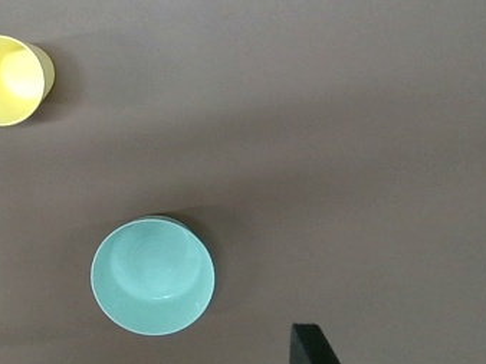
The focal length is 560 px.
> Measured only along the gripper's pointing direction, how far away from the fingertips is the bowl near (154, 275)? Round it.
Still 41 centimeters.
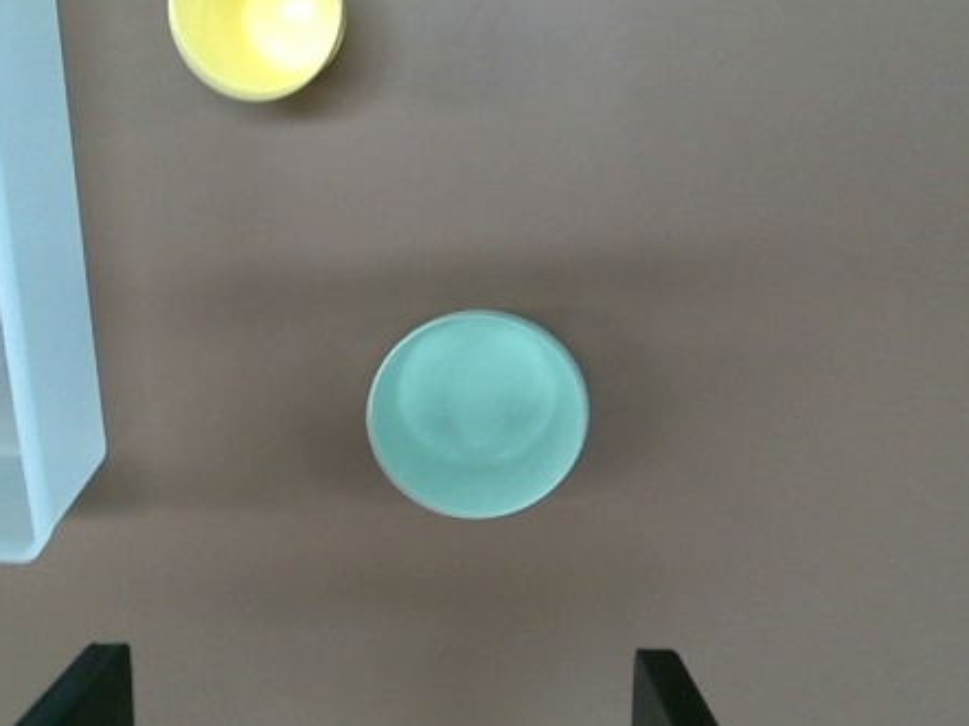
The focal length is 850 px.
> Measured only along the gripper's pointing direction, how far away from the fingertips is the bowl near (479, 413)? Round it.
Still 35 centimeters.
